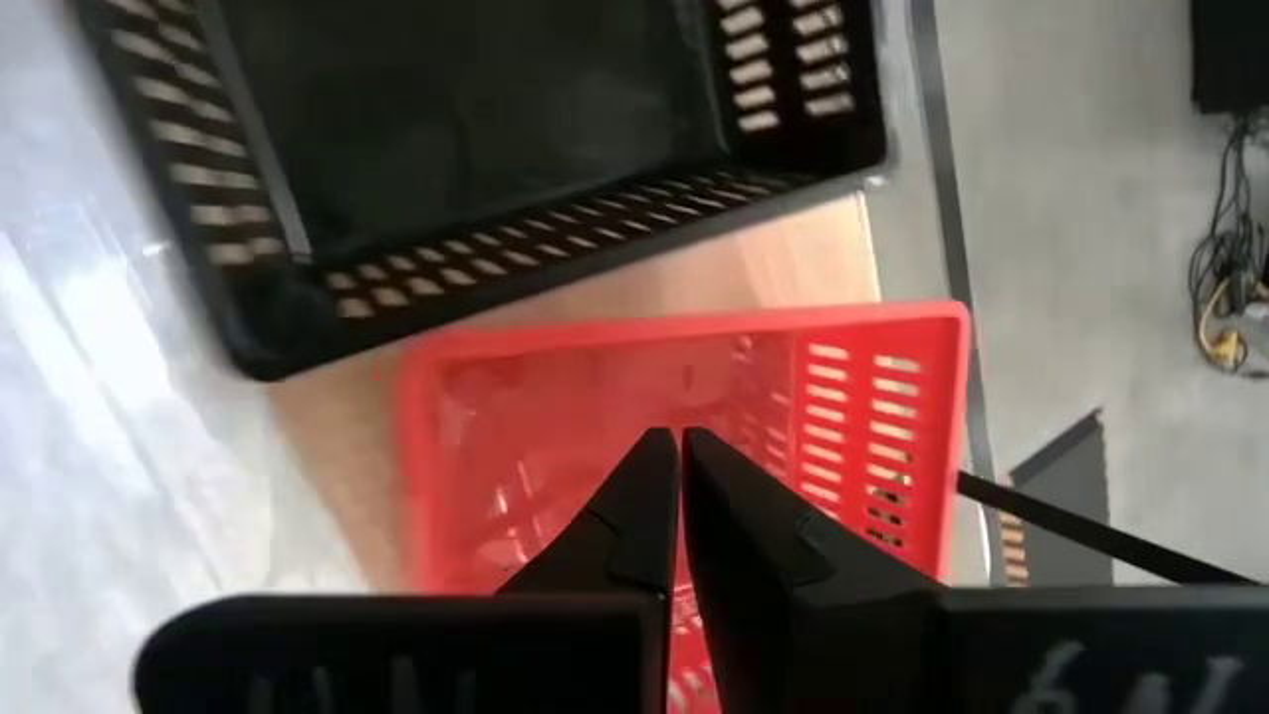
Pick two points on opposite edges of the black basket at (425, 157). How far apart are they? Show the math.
Real size: about 14.3 cm
Edges: (159, 189), (849, 189)
Size in the image = 849 - 159 = 690 px
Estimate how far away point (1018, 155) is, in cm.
153.5
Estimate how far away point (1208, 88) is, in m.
1.77
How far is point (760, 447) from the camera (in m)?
0.22
